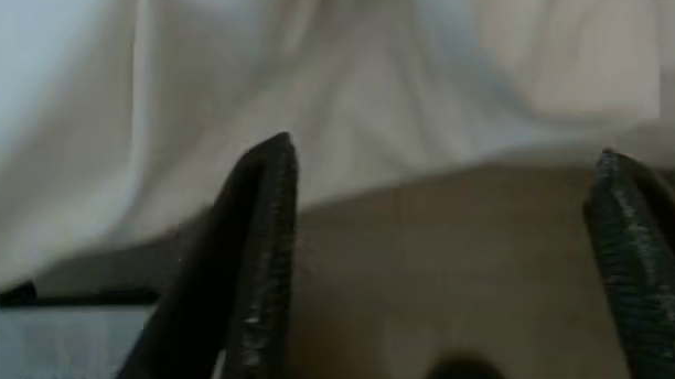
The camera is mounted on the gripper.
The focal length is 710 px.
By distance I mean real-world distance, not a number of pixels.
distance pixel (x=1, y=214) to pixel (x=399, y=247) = 25 in.
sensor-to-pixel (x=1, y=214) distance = 11 in.
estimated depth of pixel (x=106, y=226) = 11 in.
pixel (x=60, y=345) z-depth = 26 in.
